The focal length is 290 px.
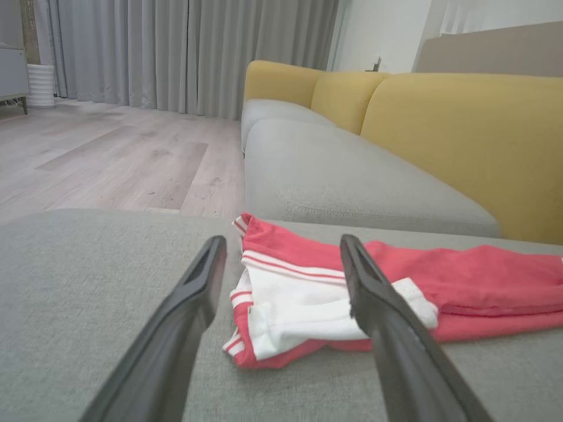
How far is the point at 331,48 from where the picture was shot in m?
3.259

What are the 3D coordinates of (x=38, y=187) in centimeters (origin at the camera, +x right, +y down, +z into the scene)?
(-99.3, -9.8, 114.5)

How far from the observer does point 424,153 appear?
1.026 m

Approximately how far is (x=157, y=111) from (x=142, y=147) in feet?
5.390

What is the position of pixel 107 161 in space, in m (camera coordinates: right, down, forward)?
(-0.936, -0.267, 1.538)

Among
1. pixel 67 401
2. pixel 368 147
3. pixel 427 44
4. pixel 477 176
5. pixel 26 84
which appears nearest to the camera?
pixel 67 401

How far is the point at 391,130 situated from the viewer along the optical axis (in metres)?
1.269

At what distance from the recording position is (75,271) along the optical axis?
0.238 m

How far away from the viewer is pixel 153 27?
9.799 feet

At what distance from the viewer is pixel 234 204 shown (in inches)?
50.56

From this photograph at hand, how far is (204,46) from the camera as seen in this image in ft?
10.261

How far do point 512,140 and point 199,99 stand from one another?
3.238 metres

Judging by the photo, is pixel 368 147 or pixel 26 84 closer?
pixel 368 147

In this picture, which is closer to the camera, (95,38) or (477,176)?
(477,176)

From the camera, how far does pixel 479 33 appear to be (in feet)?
4.016

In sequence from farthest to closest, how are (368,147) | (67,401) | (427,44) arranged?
(427,44), (368,147), (67,401)

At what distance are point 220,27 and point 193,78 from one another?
0.603 meters

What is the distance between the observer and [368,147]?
1.079 m

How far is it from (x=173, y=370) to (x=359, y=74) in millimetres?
1982

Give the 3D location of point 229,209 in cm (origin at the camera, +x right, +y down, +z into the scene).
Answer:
(-22.3, -0.6, 123.3)

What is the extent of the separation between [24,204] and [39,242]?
1006mm

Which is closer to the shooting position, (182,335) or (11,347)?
(182,335)

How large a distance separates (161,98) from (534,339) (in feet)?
12.123
